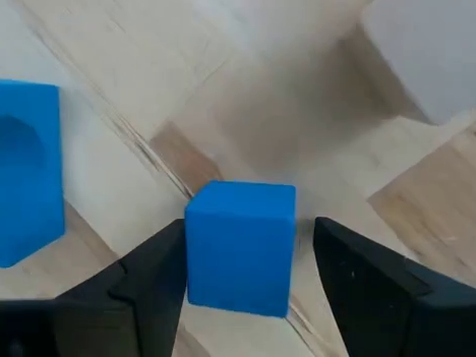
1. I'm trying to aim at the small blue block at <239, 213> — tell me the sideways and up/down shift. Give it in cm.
0.6 centimeters to the left, then 1.5 centimeters up
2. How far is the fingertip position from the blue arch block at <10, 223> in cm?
8.8 centimeters
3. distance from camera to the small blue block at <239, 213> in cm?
8.9 centimeters
